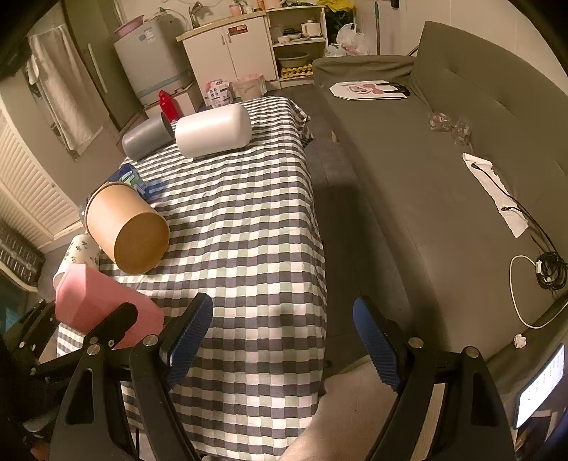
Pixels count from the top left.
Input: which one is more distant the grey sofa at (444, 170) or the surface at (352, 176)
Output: the surface at (352, 176)
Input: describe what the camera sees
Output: Black gripper fingers reach over a table with a black and white checked cloth and several cups on its left side, with a long grey padded seat on the right and a cabinet at the back.
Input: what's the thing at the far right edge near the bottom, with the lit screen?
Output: a phone
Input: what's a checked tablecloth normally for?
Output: It covers a table to protect and decorate it.
